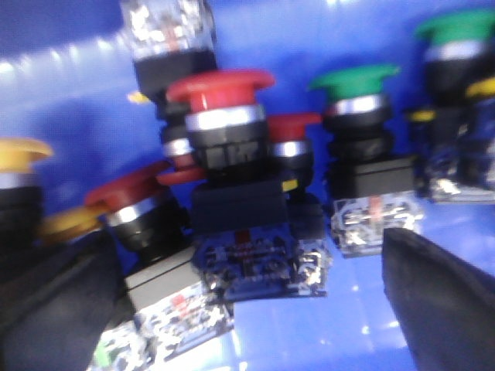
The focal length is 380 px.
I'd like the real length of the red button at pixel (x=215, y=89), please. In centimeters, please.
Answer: Tip to tip, the red button at pixel (x=215, y=89) measures about 3.8 centimetres.
